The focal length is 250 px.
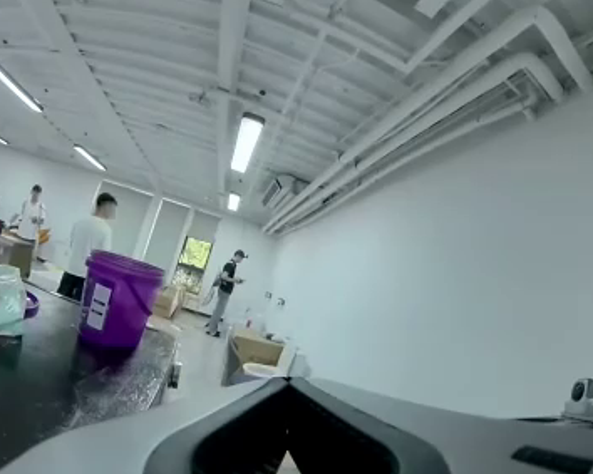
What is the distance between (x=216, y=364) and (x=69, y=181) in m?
4.010

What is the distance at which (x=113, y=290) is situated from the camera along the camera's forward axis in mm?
379

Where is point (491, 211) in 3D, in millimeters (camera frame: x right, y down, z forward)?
(1059, -149, 1203)

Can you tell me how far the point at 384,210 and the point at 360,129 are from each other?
2.482 ft

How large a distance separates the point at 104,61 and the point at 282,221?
334.7 cm

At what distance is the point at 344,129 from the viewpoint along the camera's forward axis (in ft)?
7.576

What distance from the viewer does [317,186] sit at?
2813 millimetres

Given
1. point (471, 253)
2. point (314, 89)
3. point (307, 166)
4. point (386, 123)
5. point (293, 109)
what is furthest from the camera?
point (307, 166)

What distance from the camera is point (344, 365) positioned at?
200.2 centimetres

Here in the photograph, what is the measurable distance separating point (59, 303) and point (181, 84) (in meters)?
2.321

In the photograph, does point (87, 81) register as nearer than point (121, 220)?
Yes

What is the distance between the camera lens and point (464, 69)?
99.2 cm

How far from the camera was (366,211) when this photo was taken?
2.560 m

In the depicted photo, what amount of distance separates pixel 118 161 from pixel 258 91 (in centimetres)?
331.9

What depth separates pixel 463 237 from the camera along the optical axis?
134.9 cm

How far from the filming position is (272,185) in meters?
3.697

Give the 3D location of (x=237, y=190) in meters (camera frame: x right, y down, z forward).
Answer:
(-0.993, -0.797, 4.166)

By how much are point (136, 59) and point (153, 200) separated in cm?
264.9

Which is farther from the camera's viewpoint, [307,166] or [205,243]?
[205,243]

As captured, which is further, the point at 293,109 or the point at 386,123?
the point at 293,109

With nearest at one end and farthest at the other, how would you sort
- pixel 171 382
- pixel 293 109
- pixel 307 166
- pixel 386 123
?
1. pixel 171 382
2. pixel 386 123
3. pixel 293 109
4. pixel 307 166

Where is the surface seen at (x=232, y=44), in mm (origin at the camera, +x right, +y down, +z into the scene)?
(-406, -1281, 1436)

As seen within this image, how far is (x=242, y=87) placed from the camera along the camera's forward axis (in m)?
2.081
